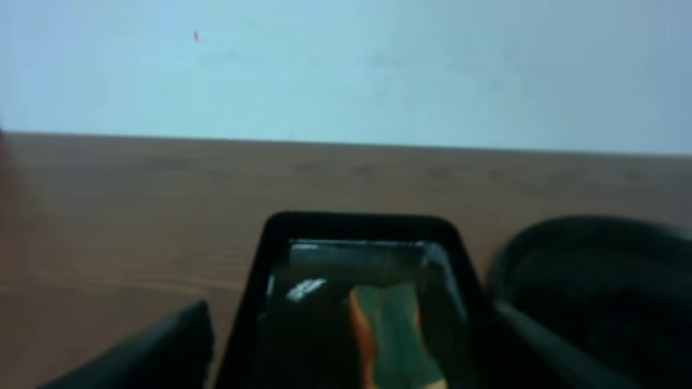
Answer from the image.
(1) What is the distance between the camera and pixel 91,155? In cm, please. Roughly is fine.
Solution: Somewhere near 53cm.
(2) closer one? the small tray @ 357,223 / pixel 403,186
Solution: Should be the small tray @ 357,223.
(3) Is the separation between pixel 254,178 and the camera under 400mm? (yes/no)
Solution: No.
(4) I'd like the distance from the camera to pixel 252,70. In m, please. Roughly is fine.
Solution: It's roughly 0.54m from the lens.
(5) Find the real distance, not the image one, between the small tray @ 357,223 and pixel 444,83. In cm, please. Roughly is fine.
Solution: 32cm or so.
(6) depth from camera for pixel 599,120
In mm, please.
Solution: Somewhere near 601mm.
